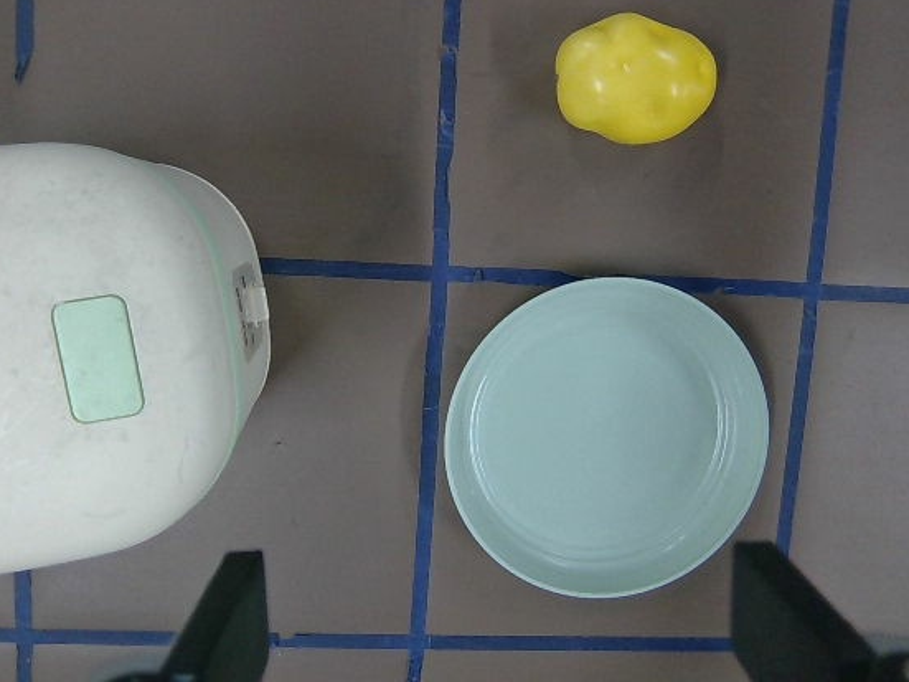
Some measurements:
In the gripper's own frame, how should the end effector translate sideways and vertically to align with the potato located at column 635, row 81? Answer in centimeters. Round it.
Move 10 centimeters to the right and 14 centimeters up.
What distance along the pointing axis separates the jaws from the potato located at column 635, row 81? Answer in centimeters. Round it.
28 centimeters along the approach axis.
